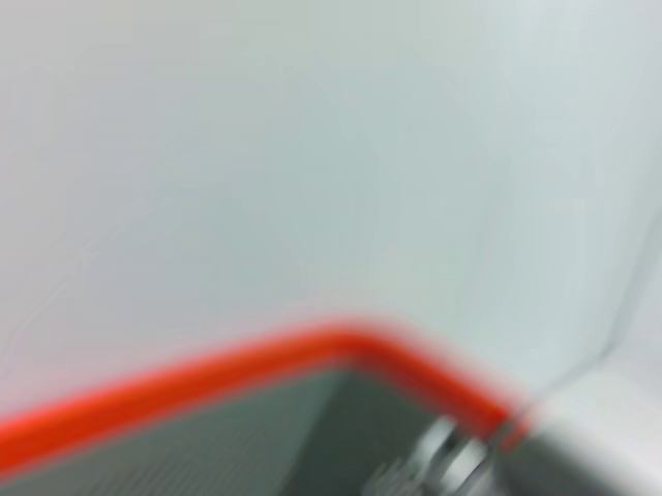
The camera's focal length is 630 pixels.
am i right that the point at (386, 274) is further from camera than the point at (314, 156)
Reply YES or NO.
YES
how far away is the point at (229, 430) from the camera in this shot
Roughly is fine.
38 centimeters
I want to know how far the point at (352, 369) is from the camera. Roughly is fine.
42 centimeters
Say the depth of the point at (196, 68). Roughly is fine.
28 centimeters
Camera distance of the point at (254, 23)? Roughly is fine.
29 centimeters
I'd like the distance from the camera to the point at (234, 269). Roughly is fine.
35 centimeters
